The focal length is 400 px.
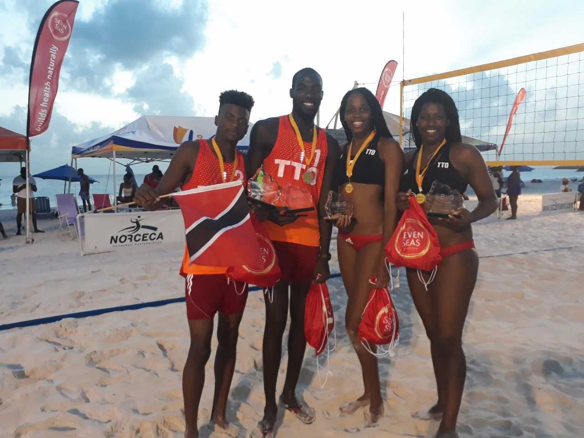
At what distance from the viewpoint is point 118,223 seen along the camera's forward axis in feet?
25.3

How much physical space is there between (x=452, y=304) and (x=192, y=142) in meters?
1.63

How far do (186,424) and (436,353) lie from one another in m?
1.47

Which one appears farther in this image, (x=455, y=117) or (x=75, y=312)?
(x=75, y=312)

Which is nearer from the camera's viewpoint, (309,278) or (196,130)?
(309,278)

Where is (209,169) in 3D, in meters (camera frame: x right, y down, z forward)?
(-0.44, -0.27, 2.15)

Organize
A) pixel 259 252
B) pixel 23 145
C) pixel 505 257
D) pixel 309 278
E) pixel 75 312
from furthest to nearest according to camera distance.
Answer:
1. pixel 23 145
2. pixel 505 257
3. pixel 75 312
4. pixel 309 278
5. pixel 259 252

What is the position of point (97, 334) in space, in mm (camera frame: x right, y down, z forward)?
(-1697, 1011, 3504)

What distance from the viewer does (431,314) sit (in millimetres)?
2287

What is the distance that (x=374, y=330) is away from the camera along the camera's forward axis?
2.32 meters

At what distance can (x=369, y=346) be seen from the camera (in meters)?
2.40

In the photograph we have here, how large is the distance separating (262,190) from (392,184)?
28.9 inches

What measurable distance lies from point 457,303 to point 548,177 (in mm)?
87846

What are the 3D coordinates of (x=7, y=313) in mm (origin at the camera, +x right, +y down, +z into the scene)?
(-2979, 988, 4203)

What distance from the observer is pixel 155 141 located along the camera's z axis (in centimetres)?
1001

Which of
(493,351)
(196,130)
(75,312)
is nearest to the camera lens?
(493,351)

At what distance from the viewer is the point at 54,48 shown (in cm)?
866

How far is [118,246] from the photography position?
7.77 metres

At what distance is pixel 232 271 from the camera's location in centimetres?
202

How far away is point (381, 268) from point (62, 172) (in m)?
20.1

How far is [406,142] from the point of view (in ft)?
54.3

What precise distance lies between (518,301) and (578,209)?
12.9 meters

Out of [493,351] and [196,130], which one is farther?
[196,130]
